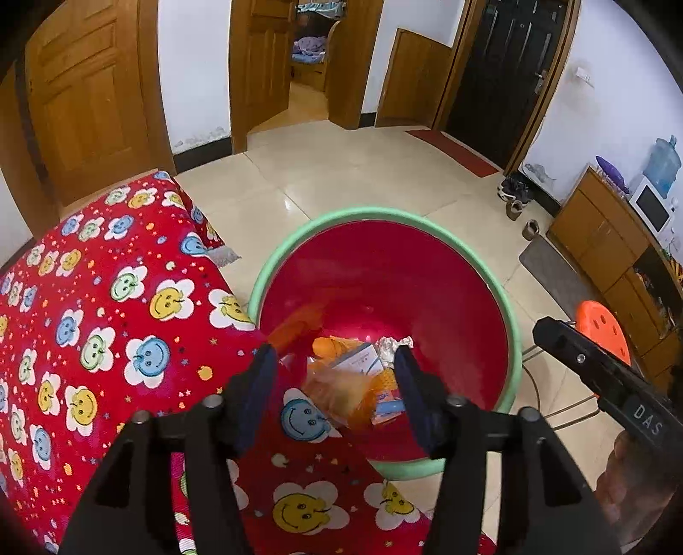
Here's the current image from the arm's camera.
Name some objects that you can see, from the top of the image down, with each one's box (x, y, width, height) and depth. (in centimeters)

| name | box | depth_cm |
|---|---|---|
| red door mat | [406, 129, 92, 49] | 175.0 |
| gray floor mat | [519, 235, 77, 85] | 99.5 |
| orange plastic wrapper | [312, 336, 50, 23] | 38.6 |
| crumpled white tissue | [374, 336, 40, 33] | 38.7 |

